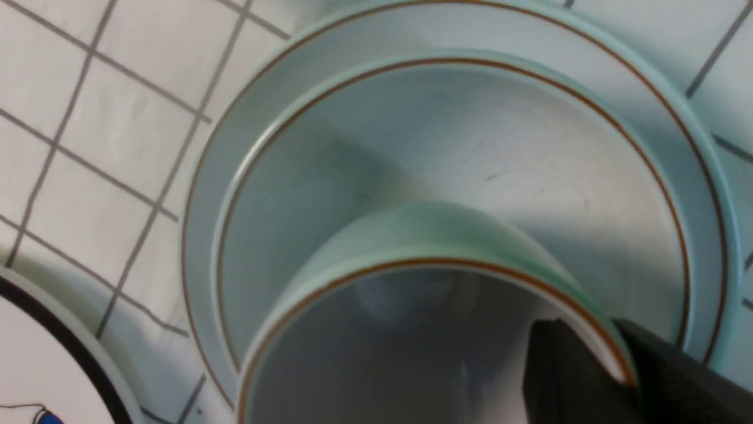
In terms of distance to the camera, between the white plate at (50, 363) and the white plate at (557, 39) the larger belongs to the white plate at (50, 363).
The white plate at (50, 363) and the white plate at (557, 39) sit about 22.4 cm from each other.
